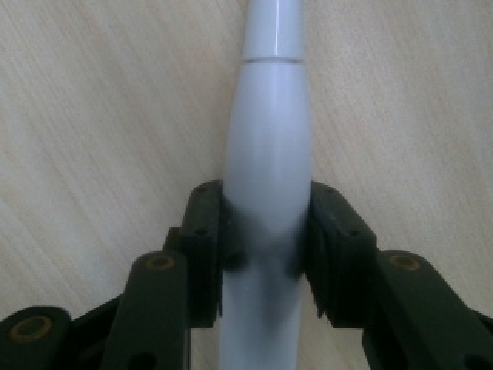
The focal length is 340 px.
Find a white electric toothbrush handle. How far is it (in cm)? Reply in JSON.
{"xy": [267, 154], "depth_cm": 8.1}
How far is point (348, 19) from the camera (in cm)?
9.7
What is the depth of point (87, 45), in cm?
9.9
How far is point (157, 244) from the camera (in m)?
0.117
